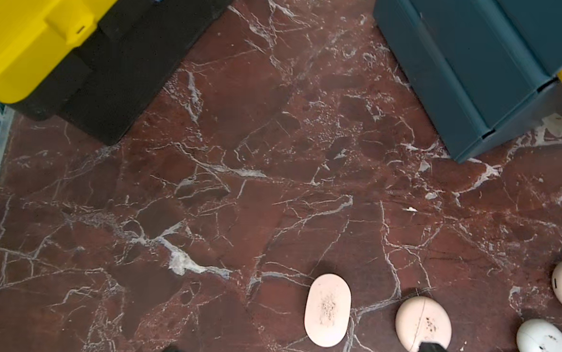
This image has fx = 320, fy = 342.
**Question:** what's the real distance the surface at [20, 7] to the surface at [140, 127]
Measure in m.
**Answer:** 0.167

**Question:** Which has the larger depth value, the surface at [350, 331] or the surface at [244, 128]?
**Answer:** surface at [244, 128]

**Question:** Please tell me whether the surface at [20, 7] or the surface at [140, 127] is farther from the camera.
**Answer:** surface at [140, 127]

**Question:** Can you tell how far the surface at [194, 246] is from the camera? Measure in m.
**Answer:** 0.347

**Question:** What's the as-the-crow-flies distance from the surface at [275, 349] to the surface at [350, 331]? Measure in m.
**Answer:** 0.074

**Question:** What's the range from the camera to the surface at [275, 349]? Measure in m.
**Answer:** 0.311

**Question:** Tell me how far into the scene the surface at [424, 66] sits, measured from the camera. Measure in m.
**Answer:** 0.327

